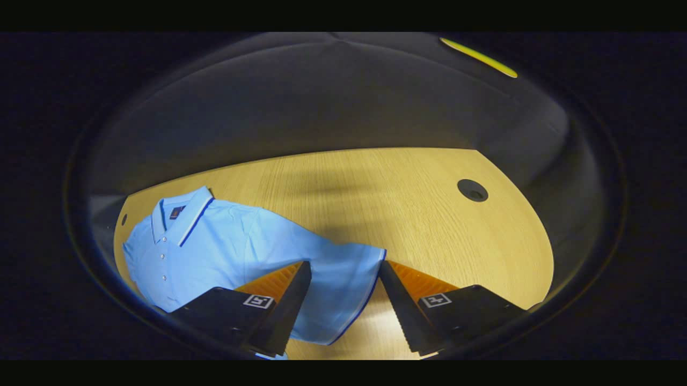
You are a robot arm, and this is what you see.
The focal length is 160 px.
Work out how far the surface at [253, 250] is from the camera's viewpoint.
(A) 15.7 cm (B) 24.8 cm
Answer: (A)
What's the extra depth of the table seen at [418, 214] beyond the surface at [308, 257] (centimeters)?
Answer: 2.7 cm
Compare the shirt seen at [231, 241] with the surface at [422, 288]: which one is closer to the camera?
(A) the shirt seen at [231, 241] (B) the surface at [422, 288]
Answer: (B)
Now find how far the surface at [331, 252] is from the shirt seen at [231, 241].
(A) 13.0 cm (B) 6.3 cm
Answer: (A)
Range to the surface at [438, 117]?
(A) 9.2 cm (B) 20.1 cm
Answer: (B)
